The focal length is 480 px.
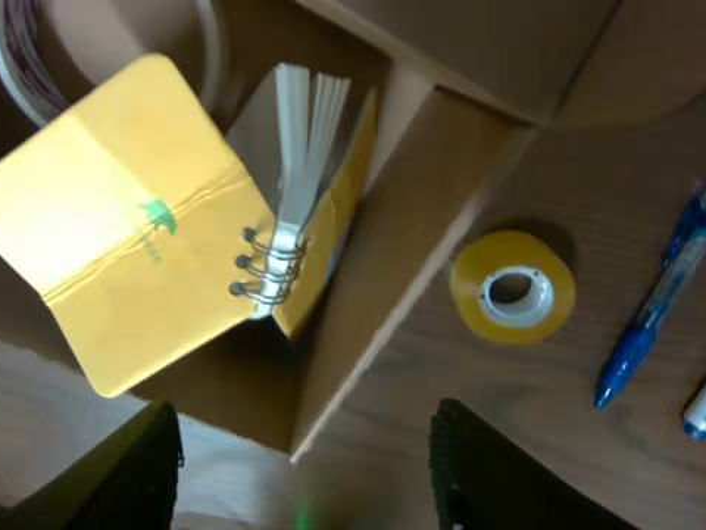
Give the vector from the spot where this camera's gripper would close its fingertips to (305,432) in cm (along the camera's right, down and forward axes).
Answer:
(-0.7, 2.4, 7.2)

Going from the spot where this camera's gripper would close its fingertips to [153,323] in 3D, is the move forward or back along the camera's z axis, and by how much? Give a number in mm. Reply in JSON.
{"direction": "forward", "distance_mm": 44}

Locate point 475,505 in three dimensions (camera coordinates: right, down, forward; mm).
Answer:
(19, 38, 78)

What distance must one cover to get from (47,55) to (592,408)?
341 mm

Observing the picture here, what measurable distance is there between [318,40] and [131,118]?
4.00 inches

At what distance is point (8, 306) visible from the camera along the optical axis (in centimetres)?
15.1

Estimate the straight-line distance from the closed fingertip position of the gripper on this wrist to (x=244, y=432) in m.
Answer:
0.079

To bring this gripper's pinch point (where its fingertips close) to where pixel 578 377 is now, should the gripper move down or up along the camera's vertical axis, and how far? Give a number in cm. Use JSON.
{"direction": "down", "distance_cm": 3.0}

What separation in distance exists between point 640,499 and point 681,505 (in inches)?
1.09

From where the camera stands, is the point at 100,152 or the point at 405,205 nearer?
the point at 100,152

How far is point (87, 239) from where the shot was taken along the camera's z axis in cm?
13.2

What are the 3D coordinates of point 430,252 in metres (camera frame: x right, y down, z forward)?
(0.020, -0.003, 0.132)

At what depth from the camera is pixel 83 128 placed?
12.4 centimetres

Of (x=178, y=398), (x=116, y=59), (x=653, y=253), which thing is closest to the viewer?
(x=178, y=398)

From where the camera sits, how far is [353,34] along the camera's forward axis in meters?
0.199

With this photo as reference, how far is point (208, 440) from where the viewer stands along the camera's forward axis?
297mm

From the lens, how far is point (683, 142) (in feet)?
0.749

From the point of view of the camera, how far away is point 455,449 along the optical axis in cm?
8.4

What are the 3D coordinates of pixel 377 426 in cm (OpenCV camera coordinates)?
(1.4, 9.9, 29.6)

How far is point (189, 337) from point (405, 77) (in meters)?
0.143

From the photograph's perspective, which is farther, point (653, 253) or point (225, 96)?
point (653, 253)

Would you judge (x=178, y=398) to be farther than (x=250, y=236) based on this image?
Yes

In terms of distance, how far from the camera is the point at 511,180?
232 mm

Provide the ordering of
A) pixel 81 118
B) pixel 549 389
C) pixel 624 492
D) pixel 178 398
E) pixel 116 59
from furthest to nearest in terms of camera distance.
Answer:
1. pixel 624 492
2. pixel 549 389
3. pixel 116 59
4. pixel 178 398
5. pixel 81 118

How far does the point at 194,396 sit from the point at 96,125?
0.097m

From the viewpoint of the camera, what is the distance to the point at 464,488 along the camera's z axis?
81mm

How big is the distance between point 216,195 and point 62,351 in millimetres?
78
